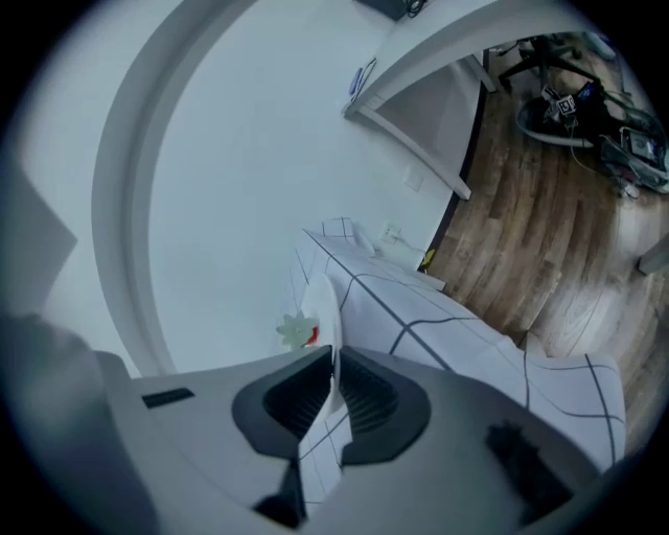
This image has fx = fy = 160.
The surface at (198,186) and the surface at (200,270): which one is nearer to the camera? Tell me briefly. That's the surface at (198,186).
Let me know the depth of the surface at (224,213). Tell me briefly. Roughly 44.8cm from the viewpoint.
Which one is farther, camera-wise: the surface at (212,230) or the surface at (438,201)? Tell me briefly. The surface at (438,201) is the more distant one.
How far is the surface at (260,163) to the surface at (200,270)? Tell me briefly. 44.6cm
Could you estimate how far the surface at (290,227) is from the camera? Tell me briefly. I'd say 53.2cm.
